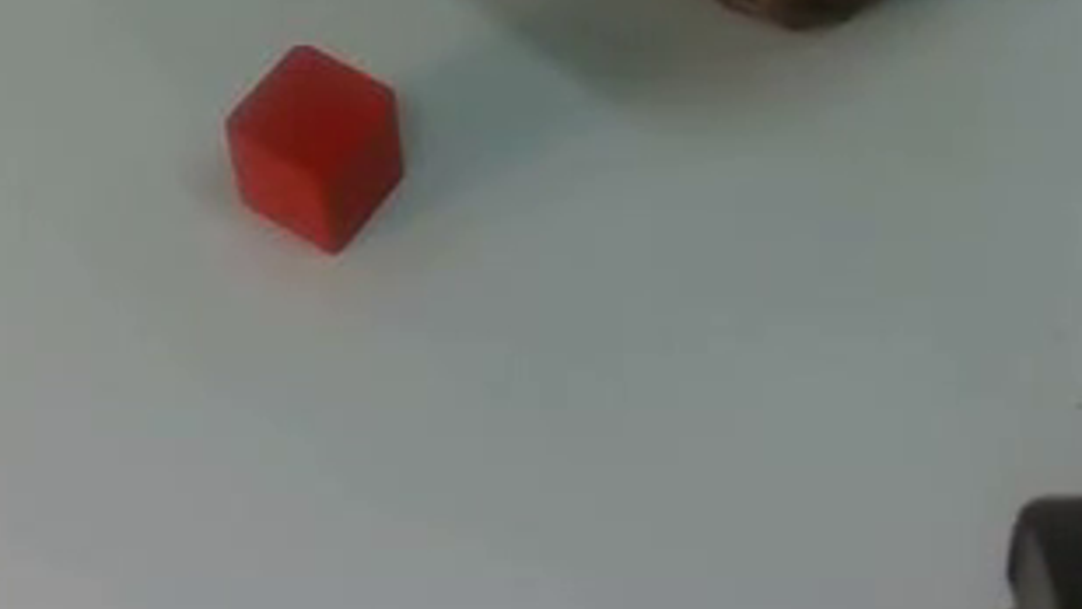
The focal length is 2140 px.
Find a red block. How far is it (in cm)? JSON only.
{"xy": [316, 141], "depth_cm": 46.3}
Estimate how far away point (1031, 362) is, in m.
0.46
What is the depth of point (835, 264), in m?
0.48
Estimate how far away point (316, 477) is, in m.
0.44
